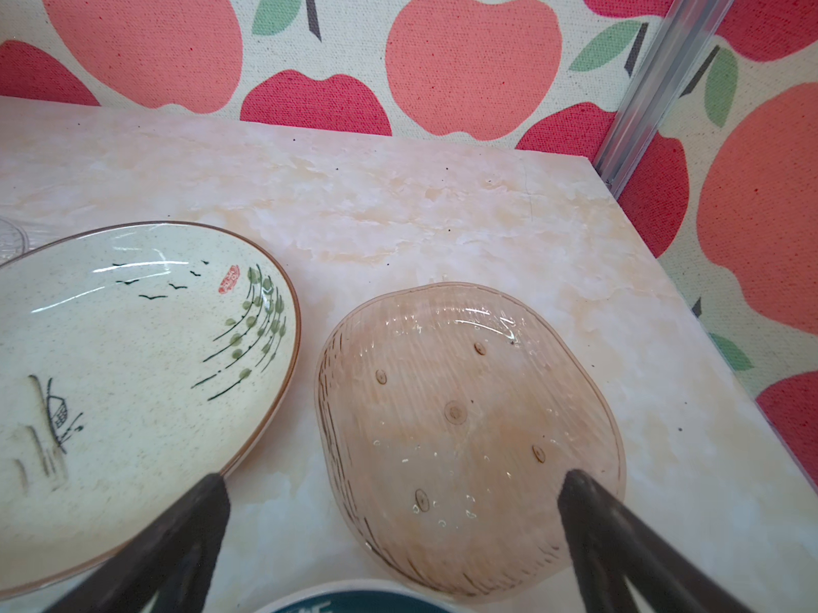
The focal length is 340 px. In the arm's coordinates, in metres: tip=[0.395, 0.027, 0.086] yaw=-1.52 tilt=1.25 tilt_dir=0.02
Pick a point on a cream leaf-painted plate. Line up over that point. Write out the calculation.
Cream leaf-painted plate: at (92, 379)
Going straight down, the gripper lands at: (376, 543)
Offset right in the image ≈ -0.152 m
Offset up in the image ≈ 0.069 m
Image right, in the arm's axes = (cos(yaw), sin(yaw)) = (cos(-1.52), sin(-1.52)) = (0.051, -0.999)
Image up, in the arm's axes = (-sin(yaw), cos(yaw)) = (0.999, 0.051)
Move = offset right × image right + offset up × image up = -0.152 × (0.051, -0.999) + 0.069 × (0.999, 0.051) = (0.061, 0.155) m
Target = tip + move = (0.395, 0.027) + (0.061, 0.155) = (0.456, 0.182) m
Distance to move = √(0.061² + 0.155²) = 0.167 m
Lined up already (within 0.02 m)? 0.167 ≥ 0.02, so no
